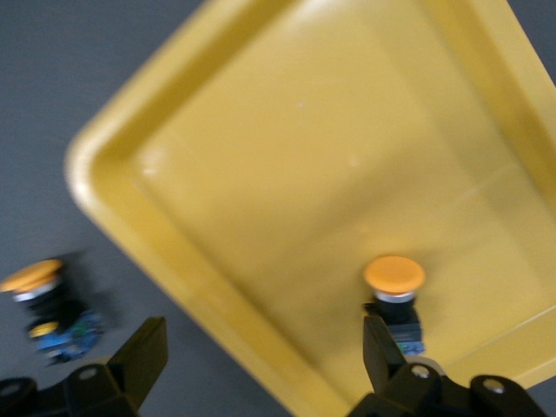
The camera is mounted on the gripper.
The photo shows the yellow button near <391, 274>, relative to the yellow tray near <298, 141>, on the right.
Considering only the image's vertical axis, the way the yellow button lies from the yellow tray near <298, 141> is down.
